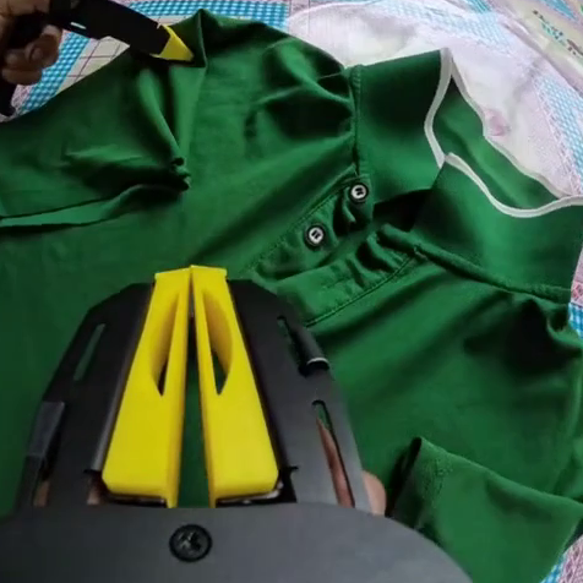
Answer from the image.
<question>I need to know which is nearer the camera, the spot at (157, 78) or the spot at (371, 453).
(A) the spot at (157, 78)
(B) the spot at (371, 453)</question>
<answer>B</answer>
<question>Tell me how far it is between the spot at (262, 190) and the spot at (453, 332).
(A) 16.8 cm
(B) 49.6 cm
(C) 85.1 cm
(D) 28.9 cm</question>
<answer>A</answer>
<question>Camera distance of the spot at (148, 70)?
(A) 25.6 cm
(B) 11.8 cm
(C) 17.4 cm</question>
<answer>A</answer>
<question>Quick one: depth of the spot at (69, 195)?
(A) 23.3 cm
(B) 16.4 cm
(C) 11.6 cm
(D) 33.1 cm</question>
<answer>A</answer>
